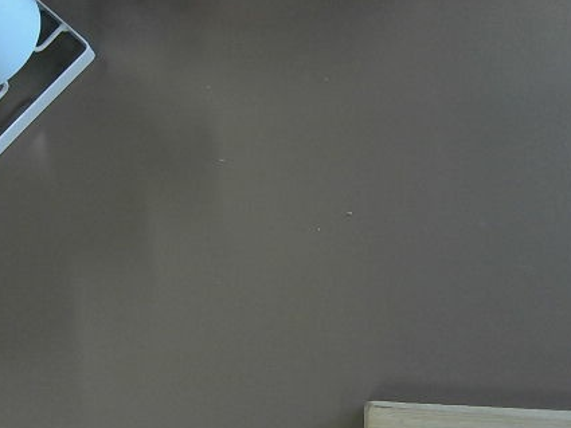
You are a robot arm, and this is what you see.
point column 169, row 120 depth estimate = 42.0 centimeters
point column 53, row 204 depth (from camera) = 40.9 centimeters
depth of point column 8, row 83 = 41.9 centimeters
